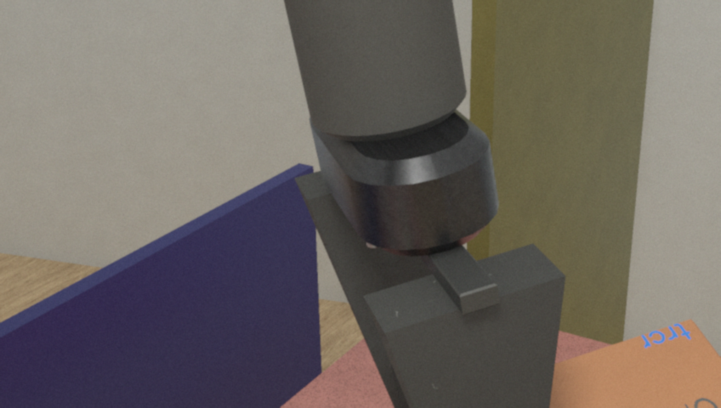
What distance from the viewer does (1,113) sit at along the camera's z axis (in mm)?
2985

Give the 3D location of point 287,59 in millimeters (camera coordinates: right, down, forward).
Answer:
(-185, -369, 2624)

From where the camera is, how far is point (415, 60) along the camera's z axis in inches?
10.22

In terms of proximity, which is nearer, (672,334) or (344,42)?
(344,42)

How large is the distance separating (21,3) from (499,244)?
1.886 m

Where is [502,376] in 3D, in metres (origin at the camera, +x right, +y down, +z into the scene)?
(0.037, 0.045, 0.268)

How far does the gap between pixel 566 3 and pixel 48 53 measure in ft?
5.930

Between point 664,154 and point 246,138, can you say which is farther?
point 246,138

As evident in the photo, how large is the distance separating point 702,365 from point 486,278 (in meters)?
0.120

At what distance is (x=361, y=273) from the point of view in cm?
34.2

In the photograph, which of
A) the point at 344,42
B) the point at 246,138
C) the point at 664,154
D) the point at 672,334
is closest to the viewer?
the point at 344,42

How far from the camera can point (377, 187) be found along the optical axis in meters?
0.257

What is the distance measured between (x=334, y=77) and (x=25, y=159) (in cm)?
292.5

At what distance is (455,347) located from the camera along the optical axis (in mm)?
258

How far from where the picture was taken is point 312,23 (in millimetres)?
259

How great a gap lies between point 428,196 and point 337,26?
4.8 centimetres

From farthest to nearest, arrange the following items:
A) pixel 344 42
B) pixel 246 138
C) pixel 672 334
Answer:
pixel 246 138, pixel 672 334, pixel 344 42

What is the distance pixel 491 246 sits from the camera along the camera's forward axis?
1.407 metres

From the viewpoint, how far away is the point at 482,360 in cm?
26.3

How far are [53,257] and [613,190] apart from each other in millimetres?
1902

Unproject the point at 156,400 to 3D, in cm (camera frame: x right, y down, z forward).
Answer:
(-20.1, 19.4, 101.8)

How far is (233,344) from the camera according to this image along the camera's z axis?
43.72 inches
